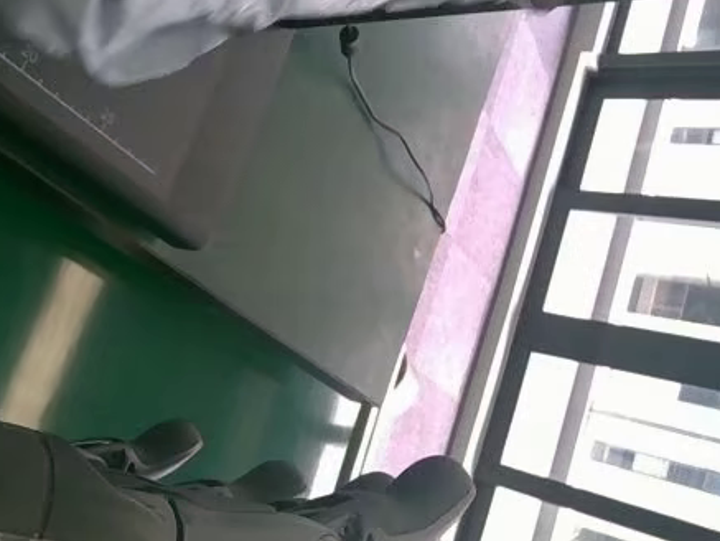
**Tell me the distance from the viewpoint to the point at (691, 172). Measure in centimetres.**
316.4 cm

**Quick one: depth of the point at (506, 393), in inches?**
119.5 in

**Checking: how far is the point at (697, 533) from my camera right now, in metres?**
2.632 m

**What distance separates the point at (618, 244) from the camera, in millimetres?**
3151 mm

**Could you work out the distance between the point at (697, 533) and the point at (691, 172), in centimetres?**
146.2 cm

